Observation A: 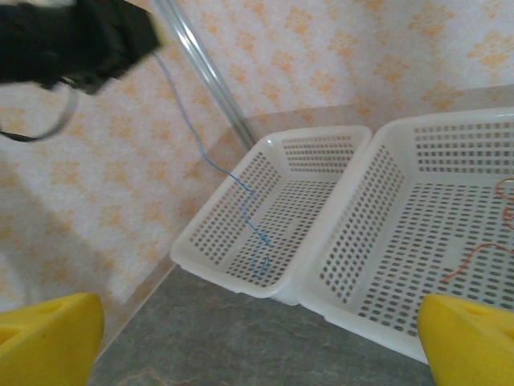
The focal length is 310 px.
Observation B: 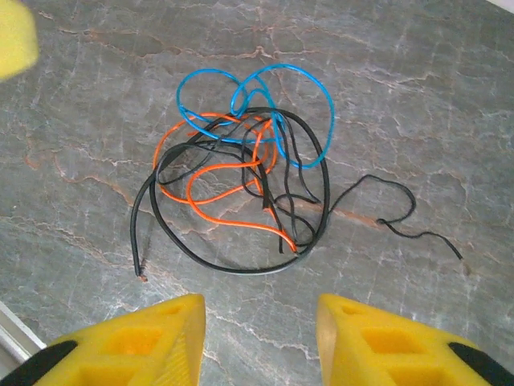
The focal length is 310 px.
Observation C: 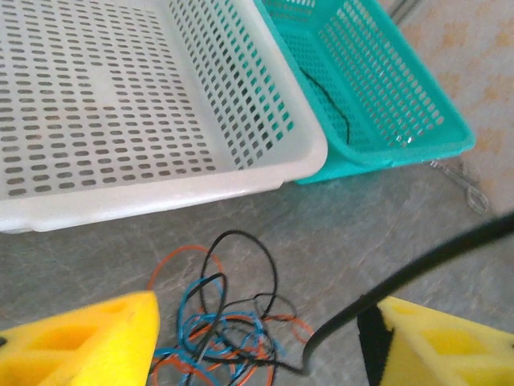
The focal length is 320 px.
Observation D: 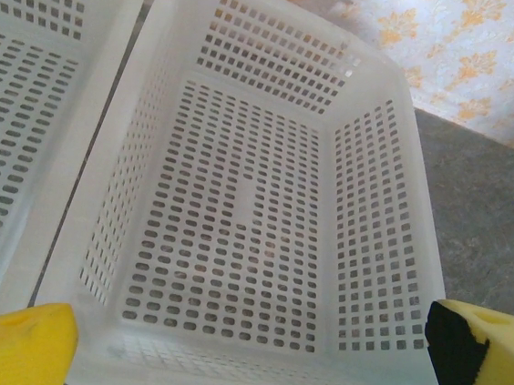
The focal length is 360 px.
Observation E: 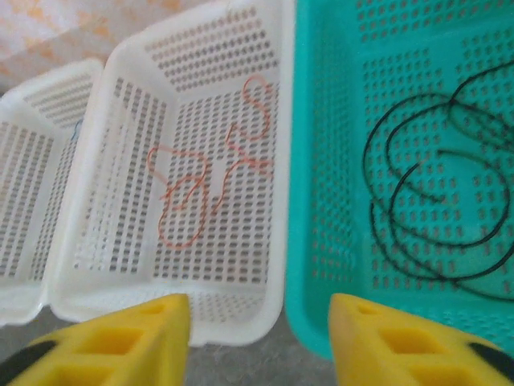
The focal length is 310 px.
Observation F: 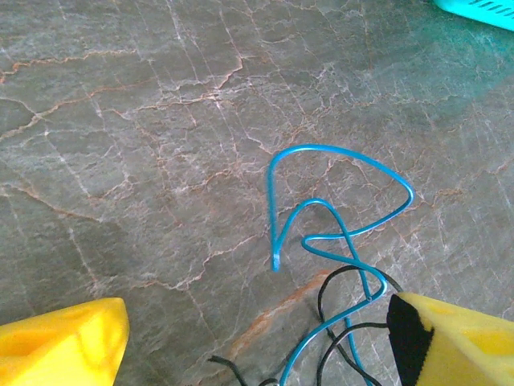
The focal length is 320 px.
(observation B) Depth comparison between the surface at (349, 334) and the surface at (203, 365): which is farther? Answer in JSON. {"estimate": "surface at (203, 365)"}
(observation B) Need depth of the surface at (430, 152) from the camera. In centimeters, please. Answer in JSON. {"estimate_cm": 18.4}
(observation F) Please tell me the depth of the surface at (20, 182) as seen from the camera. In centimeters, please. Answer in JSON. {"estimate_cm": 8.9}
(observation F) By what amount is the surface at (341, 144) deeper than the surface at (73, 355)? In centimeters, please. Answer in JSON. {"estimate_cm": 7.9}
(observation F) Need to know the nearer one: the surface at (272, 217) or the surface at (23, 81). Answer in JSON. {"estimate": "surface at (23, 81)"}
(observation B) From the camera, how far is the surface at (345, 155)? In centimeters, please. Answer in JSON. {"estimate_cm": 19.1}
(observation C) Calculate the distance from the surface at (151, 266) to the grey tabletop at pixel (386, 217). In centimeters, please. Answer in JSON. {"estimate_cm": 30.0}
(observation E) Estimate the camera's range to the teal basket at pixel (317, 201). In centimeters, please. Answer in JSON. {"estimate_cm": 25.2}
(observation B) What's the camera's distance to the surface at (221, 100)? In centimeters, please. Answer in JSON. {"estimate_cm": 20.5}
